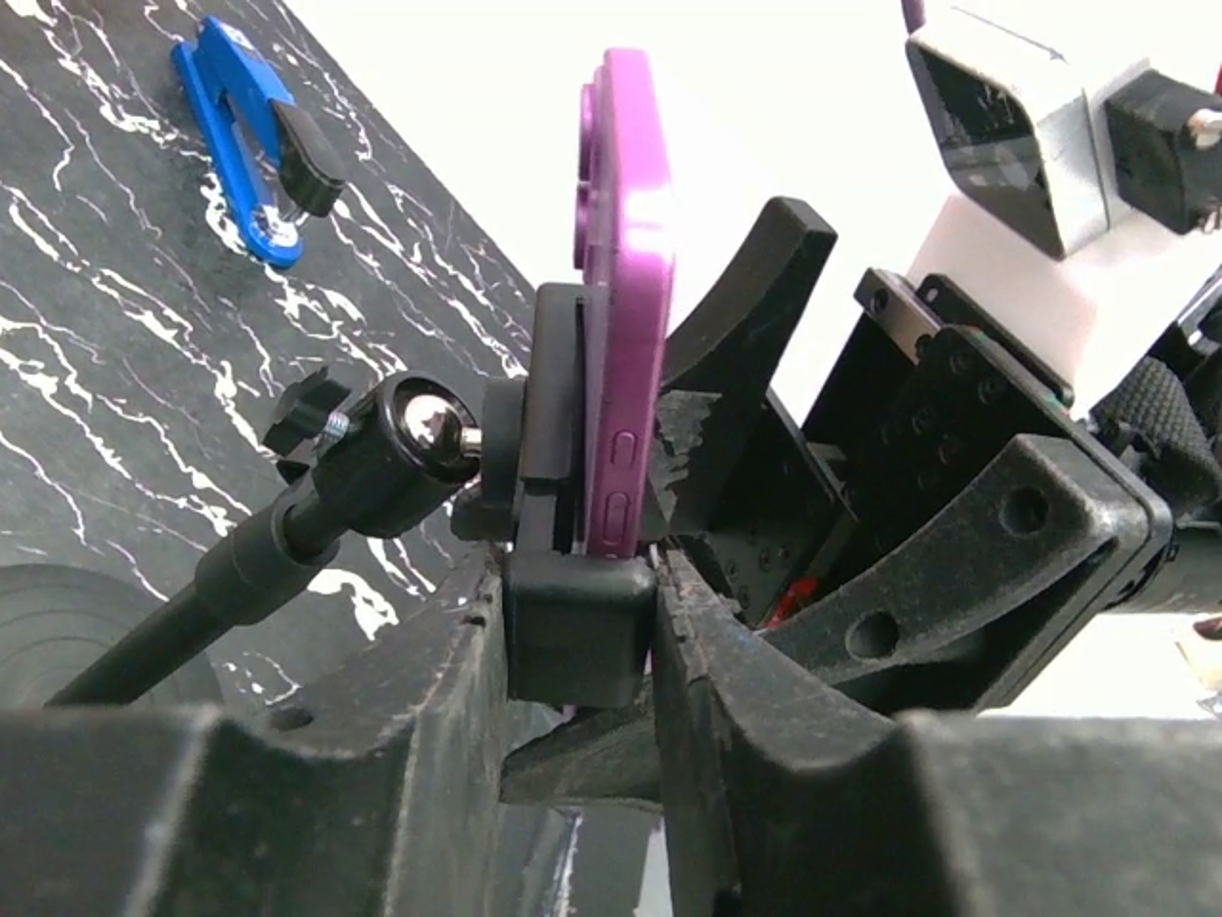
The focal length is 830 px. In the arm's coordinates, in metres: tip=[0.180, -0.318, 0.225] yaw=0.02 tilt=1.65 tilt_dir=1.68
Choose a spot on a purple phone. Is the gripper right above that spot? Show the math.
Purple phone: at (623, 190)
Going straight down, the gripper lands at: (50, 866)
Error right in the image ≈ -0.048 m (measured parallel to the ground, though from here the point appears right of the landing spot)
Error up in the image ≈ 0.003 m
Image right, in the arm's axes = (cos(yaw), sin(yaw)) = (cos(0.02), sin(0.02)) = (1.000, 0.020)
Image up, in the arm's axes = (-sin(yaw), cos(yaw)) = (-0.020, 1.000)
Move = error right * image right + error up * image up = -0.048 * (1.000, 0.020) + 0.003 * (-0.020, 1.000) = (-0.048, 0.002) m
Target = tip + move = (0.180, -0.318) + (-0.048, 0.002) = (0.132, -0.316) m
Length of the move = sqrt((-0.048)^2 + 0.002^2) = 0.048 m
Lined up (within 0.02 m)? 0.048 >= 0.02, so no
